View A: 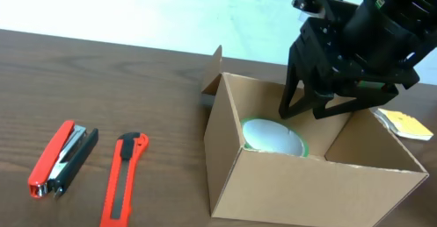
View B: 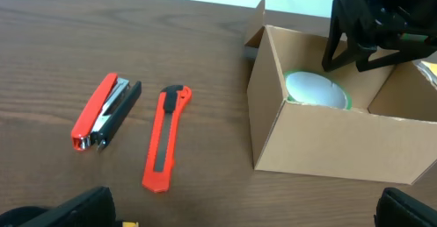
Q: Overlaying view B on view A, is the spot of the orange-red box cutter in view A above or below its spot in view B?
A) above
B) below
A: B
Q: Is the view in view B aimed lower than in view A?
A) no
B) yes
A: B
